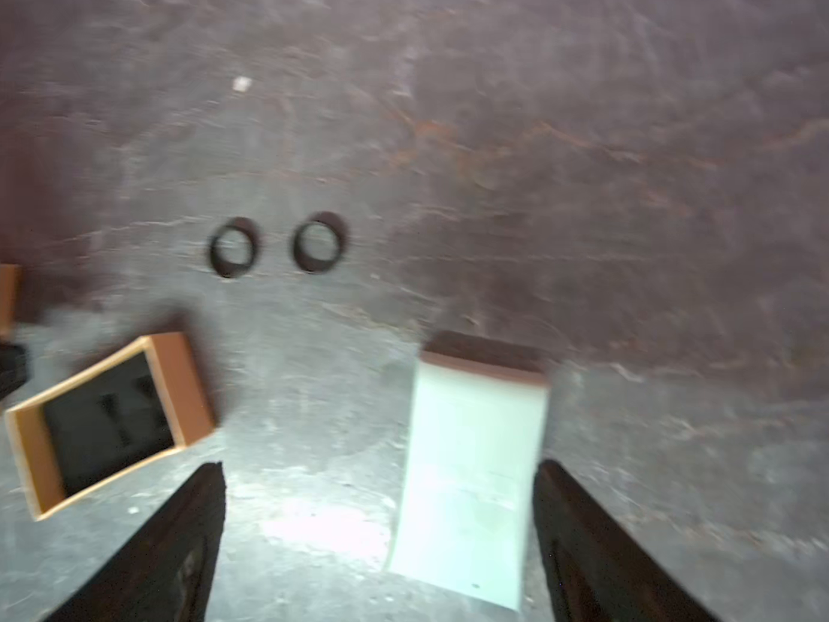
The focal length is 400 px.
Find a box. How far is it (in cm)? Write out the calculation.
Location: (125, 413)
Endpoints: (81, 371), (131, 470)
Apparent span = √((131 - 81)² + (470 - 371)²) = 111 px
True span ≈ 4.8 cm
Distance from the camera = focal length · true span / apparent span = 400 · 4.8 / 111 = 17.3 cm
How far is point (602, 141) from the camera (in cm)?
17.0
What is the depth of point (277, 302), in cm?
19.1
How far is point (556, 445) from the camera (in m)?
0.166
